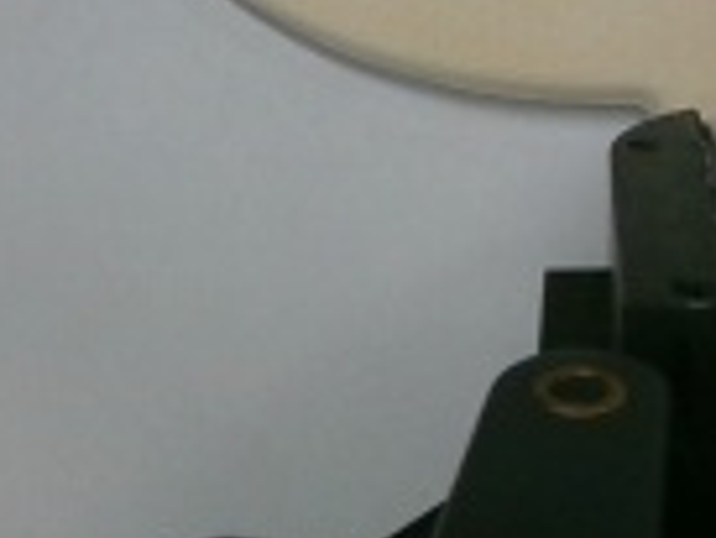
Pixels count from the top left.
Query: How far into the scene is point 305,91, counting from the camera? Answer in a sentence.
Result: The scene depth at point 305,91 is 5.0 inches.
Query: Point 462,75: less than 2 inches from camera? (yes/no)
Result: no
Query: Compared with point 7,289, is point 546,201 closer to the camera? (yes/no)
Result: yes
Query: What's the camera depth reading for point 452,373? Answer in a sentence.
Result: The range from the camera to point 452,373 is 4.4 inches.
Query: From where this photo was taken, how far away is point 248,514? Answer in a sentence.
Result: In this image, the depth of point 248,514 is roughly 4.4 inches.
